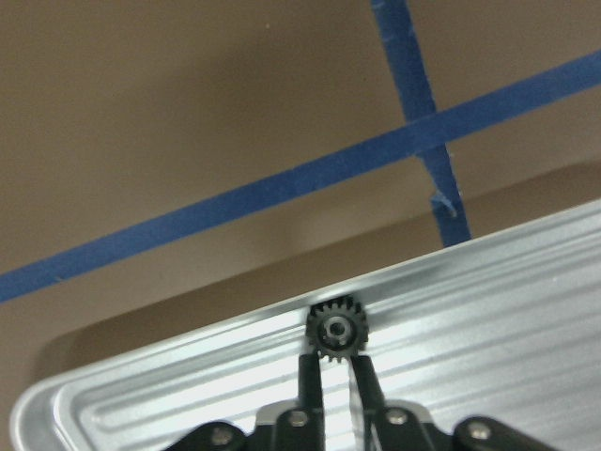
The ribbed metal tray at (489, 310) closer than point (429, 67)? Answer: No.
